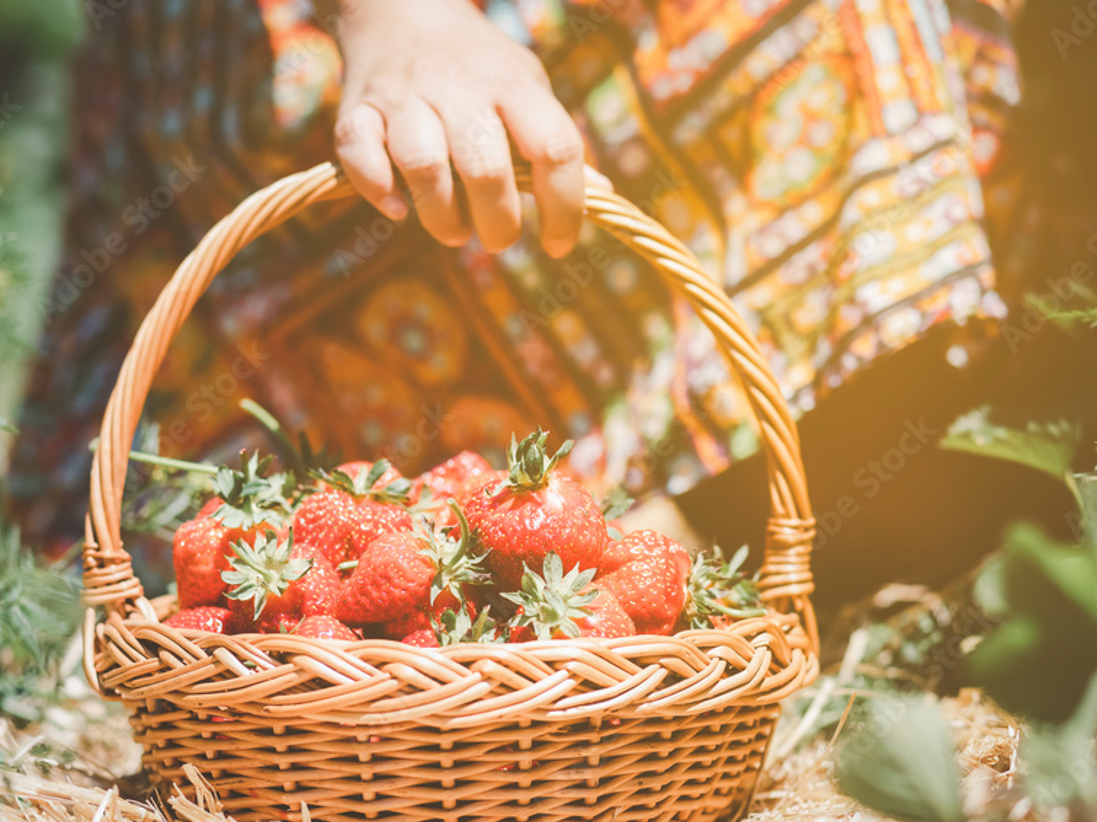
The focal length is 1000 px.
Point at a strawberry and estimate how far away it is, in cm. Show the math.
Position in the image: (535, 516)
Edge pixels: (526, 437), (541, 567)
Size in the image = √((541 - 526)² + (567 - 437)²) = 131 px
True size ≈ 5.0 cm
Depth = focal length · true size / size in the image = 1000 · 5.0 / 131 = 38.2 cm
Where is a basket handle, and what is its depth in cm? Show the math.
Position in the image: (334, 186)
Edge pixels: (119, 372), (782, 401)
Size in the image = √((782 - 119)² + (401 - 372)²) = 664 px
True size ≈ 27.3 cm
Depth = focal length · true size / size in the image = 1000 · 27.3 / 664 = 41.1 cm
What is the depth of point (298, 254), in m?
0.544
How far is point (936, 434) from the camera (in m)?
0.539
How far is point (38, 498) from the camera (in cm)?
58.1
